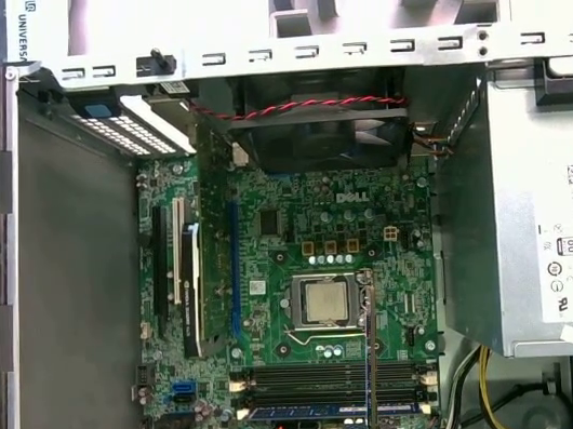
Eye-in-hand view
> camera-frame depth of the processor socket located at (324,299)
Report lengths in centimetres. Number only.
34
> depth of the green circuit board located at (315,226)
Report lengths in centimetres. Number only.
35
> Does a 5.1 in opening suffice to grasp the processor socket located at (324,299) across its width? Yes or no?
yes
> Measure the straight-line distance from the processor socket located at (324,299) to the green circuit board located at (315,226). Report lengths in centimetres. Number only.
6
